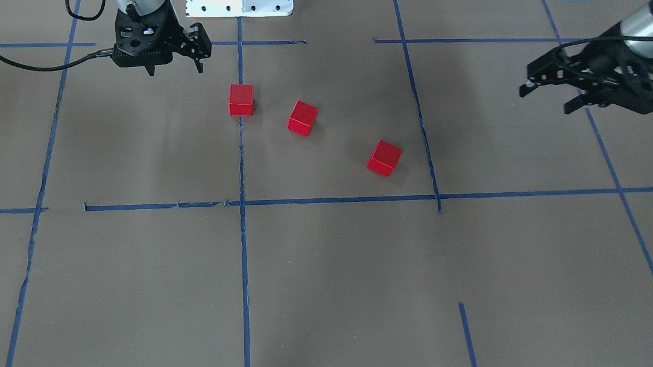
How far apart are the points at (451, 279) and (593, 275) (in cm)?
28.3
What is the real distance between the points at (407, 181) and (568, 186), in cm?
34.4
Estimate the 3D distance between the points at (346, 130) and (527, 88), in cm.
34.5
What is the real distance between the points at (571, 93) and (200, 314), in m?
0.962
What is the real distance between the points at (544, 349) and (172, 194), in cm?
74.8
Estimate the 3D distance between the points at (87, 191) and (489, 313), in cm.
80.2
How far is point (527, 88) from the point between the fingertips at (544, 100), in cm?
5.3
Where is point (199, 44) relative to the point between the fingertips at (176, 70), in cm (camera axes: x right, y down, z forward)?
5.5, -2.8, -8.1
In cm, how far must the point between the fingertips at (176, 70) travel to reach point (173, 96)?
16.7
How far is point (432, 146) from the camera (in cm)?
90.9
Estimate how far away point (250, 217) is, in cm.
82.3
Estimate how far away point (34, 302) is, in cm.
74.8
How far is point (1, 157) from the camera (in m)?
0.850
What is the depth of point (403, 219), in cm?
83.7
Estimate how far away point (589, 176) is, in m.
0.892
